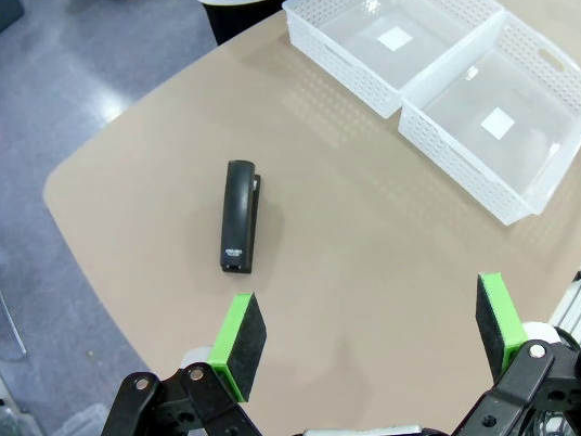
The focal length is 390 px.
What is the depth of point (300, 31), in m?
0.514
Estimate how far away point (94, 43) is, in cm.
170.9
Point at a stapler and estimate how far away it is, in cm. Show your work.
Location: (241, 216)
Edge pixels: (234, 271), (245, 160)
Apparent span = √((245 - 234)² + (271 - 160)²) = 112 px
True span ≈ 11.8 cm
Distance = focal length × true span / apparent span = 390 × 11.8 / 112 = 41.1 cm
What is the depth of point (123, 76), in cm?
162.7
